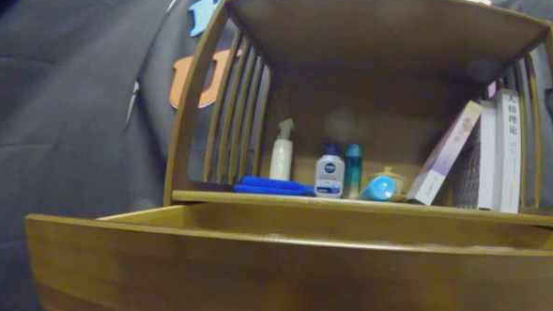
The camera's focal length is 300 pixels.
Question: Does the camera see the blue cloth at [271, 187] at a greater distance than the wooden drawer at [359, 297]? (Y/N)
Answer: Y

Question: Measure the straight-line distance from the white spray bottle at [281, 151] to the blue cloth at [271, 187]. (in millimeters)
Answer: ~154 millimeters

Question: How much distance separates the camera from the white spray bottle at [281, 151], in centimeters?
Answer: ~70 centimeters

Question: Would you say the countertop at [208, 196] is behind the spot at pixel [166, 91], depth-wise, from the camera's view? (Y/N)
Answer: N

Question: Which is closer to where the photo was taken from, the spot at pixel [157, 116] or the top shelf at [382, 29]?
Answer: the top shelf at [382, 29]

